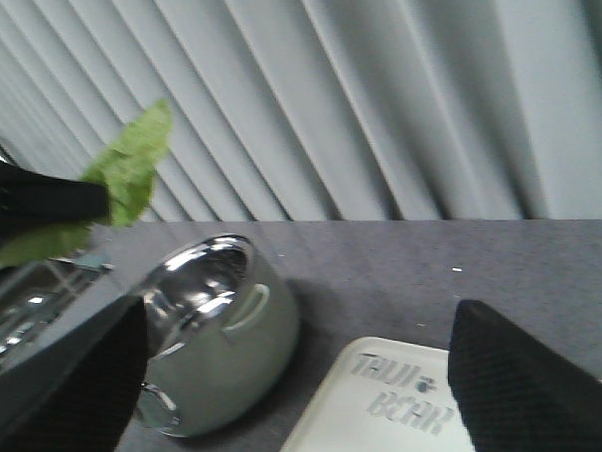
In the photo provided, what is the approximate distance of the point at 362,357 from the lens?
589 millimetres

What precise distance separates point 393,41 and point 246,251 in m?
0.335

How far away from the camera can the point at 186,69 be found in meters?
0.897

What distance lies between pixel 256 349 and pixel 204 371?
61 mm

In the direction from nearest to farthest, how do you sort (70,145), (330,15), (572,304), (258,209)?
(572,304)
(330,15)
(258,209)
(70,145)

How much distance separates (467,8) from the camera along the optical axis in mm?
528

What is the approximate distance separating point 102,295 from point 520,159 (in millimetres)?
992

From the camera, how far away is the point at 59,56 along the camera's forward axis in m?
1.091

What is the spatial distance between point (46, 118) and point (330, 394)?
3.791 ft

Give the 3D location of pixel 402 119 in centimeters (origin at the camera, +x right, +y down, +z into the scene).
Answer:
(14.1, -14.8, 67.8)

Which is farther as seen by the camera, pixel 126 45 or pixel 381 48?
pixel 126 45

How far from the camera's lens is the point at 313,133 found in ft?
2.594

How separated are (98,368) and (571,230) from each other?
2.078 ft

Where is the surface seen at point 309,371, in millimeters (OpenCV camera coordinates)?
(11, 182, 623)

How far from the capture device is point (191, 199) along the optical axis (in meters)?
1.259

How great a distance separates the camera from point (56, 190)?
356mm

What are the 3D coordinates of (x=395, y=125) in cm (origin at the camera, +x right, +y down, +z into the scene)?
(13.3, -14.0, 68.3)

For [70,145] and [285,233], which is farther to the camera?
[70,145]

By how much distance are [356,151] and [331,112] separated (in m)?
0.073

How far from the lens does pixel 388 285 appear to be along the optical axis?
690 millimetres

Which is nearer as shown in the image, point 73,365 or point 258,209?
point 73,365

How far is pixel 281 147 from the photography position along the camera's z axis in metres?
0.876

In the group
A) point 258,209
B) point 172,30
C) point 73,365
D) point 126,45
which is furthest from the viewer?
point 258,209
